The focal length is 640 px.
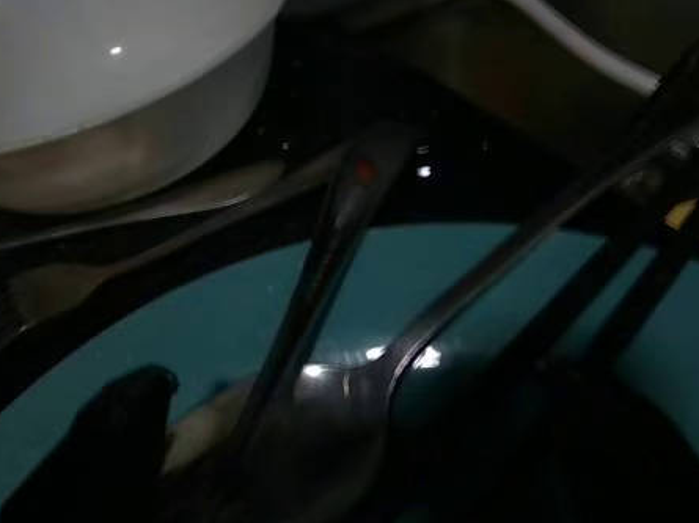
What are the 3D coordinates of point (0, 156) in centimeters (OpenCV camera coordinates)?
(-10.3, -3.1, 18.0)

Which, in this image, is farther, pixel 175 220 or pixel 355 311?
pixel 175 220

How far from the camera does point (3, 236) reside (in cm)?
21.5

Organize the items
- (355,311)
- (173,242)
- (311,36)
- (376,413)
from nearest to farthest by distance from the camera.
(376,413) → (355,311) → (173,242) → (311,36)

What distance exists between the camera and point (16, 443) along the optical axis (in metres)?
0.141

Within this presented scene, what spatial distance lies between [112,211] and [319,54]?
0.414 feet

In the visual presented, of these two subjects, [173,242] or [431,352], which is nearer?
[431,352]

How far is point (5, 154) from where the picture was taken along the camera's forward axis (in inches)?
7.05

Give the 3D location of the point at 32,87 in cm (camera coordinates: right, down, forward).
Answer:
(-13.3, -7.3, 25.6)

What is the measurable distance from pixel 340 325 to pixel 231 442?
4.1 centimetres

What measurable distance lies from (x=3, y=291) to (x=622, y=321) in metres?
0.178

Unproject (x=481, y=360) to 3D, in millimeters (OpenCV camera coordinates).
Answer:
(28, 21, 137)

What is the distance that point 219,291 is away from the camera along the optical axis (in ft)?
0.536

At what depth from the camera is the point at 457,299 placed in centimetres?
14.6

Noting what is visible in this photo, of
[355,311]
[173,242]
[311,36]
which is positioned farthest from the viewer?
[311,36]

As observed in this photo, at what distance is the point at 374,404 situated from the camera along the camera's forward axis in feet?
0.423

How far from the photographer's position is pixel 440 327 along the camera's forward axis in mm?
144

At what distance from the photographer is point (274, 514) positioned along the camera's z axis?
11.0 cm

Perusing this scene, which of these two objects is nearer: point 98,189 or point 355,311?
point 355,311

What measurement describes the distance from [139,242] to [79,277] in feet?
0.071

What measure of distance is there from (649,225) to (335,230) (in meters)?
0.075

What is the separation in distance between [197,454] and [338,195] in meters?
0.081

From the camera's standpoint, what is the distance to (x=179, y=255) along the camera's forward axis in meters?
0.198
